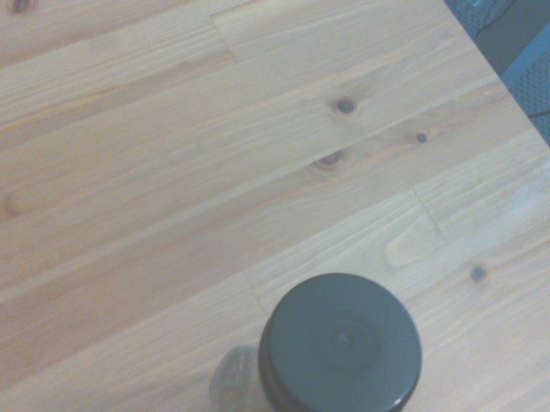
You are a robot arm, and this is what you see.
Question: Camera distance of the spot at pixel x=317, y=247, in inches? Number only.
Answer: 14.7

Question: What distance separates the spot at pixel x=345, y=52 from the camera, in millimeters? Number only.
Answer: 440

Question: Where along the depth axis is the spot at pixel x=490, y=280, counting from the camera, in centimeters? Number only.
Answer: 38.2

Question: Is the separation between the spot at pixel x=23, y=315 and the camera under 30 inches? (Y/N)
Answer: Y

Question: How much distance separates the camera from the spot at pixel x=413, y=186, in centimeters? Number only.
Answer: 40.2

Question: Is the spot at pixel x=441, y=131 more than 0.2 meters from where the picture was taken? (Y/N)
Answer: Y

